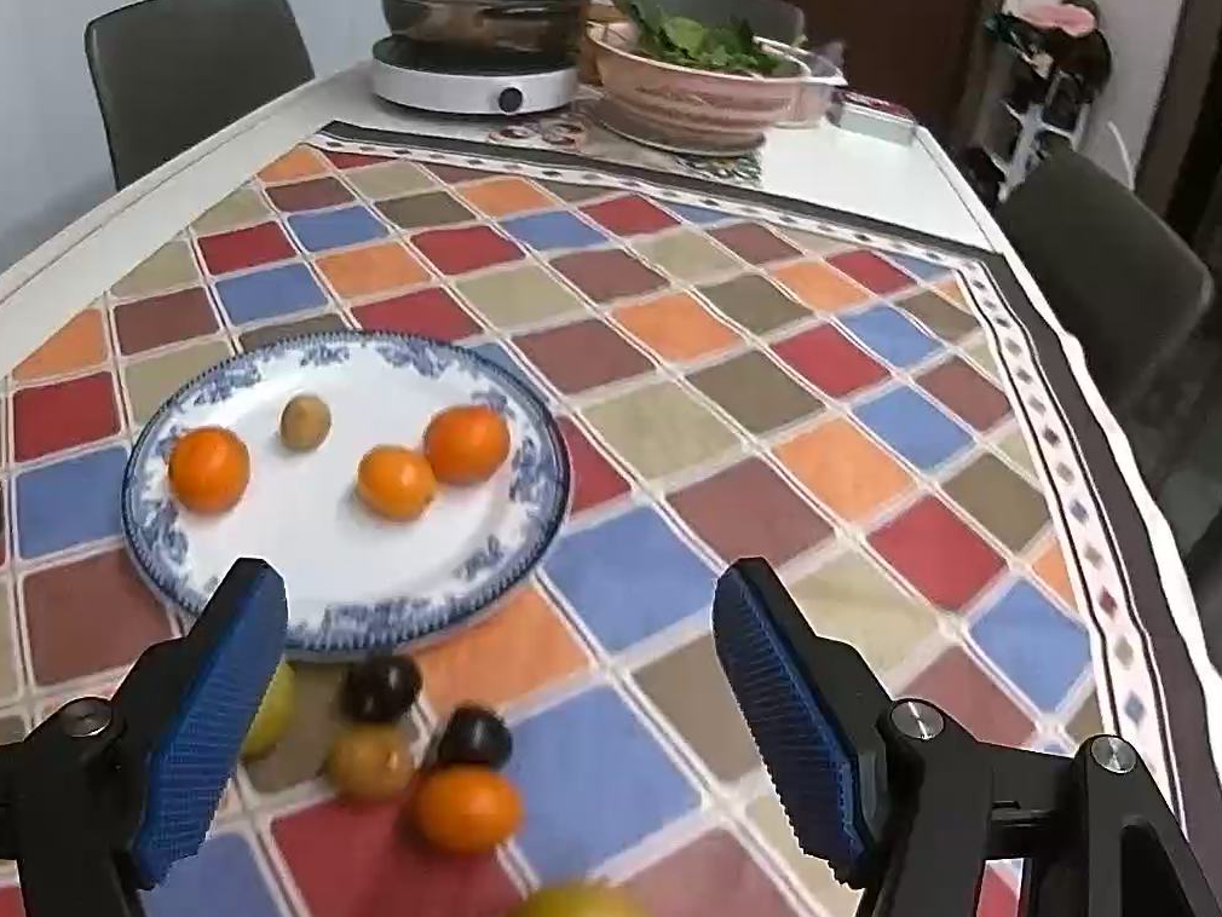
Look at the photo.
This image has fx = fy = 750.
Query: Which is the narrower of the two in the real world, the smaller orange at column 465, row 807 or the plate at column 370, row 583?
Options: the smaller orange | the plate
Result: the smaller orange
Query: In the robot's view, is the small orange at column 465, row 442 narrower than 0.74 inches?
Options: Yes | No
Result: No
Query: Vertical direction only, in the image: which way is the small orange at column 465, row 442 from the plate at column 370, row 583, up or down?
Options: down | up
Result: up
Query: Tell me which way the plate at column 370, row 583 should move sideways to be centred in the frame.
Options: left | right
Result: right
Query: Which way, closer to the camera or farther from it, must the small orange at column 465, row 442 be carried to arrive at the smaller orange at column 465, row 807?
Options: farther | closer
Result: closer
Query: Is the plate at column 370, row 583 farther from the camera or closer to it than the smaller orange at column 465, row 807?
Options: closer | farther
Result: farther
